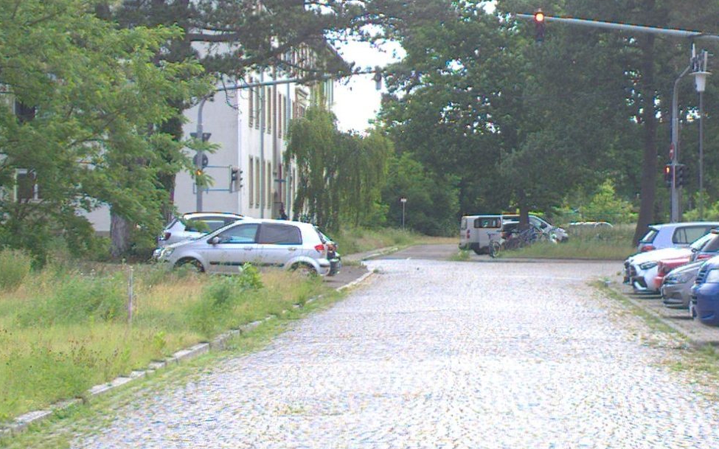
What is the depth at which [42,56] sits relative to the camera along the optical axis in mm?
52532

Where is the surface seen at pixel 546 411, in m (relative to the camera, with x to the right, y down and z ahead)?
(1.51, 1.50, 20.37)

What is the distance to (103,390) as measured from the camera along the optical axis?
2137 cm

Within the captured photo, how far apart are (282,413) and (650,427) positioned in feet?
10.8

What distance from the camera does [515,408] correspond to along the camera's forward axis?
2072 cm

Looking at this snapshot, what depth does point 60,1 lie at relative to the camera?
5309 centimetres

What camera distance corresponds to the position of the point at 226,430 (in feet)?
61.7

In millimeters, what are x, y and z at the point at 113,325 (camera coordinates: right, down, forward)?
(-2855, 1171, 29494)

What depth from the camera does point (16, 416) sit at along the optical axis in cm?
1871

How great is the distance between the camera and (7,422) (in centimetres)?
1833

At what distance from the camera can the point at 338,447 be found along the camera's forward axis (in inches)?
678

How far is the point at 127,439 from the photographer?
60.7 feet

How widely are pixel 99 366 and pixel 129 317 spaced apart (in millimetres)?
7508

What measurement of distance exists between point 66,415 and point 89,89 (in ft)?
105

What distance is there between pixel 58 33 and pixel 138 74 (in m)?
4.76

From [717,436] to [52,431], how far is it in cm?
485

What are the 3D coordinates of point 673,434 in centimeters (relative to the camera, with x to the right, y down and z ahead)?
(226, 150, 1815)
